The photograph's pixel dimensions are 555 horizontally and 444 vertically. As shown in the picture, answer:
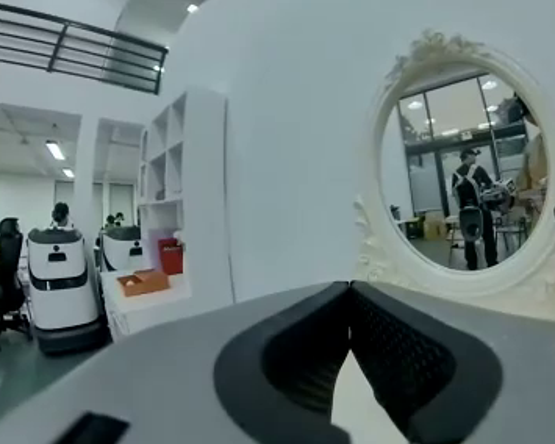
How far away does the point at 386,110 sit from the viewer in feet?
1.885

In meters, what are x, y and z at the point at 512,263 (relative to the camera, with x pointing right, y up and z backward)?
(0.519, -0.135, -0.388)

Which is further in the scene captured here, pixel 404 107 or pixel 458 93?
pixel 404 107

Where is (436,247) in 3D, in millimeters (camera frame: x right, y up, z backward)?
(418, -90, -556)

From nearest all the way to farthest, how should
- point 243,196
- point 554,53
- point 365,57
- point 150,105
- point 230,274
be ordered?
1. point 554,53
2. point 365,57
3. point 243,196
4. point 230,274
5. point 150,105

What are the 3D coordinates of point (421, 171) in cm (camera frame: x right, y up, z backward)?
(38.8, 12.7, -55.7)

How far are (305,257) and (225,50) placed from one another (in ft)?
4.893

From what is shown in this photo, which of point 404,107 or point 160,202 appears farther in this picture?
point 160,202

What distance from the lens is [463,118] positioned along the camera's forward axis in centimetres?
43.7

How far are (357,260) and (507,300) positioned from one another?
42.9 cm

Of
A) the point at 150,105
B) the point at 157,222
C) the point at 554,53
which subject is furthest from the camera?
the point at 150,105

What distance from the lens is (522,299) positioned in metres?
0.370

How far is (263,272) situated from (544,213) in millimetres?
1126

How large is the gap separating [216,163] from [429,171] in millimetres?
1157

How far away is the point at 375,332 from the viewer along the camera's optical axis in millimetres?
90

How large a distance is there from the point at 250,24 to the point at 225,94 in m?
0.483

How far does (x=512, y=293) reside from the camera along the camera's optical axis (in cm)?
38.7

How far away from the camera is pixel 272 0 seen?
40.89 inches

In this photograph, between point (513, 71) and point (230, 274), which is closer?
point (513, 71)

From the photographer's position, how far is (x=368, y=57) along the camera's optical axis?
0.625m

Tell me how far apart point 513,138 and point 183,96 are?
5.174 ft

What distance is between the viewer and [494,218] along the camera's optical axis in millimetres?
427

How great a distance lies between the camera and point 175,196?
4.542 ft
